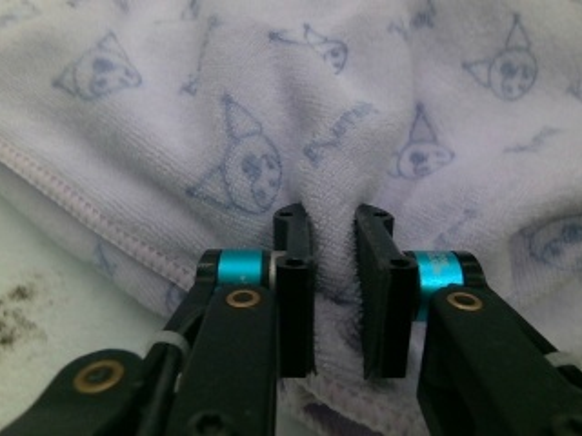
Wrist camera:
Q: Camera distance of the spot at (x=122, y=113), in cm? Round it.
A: 11
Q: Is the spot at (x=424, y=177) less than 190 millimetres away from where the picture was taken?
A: yes
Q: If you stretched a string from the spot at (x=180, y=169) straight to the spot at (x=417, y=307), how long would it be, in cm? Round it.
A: 7
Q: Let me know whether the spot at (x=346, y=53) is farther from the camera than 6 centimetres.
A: yes
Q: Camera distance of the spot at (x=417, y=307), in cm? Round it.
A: 8
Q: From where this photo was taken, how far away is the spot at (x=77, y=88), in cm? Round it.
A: 11
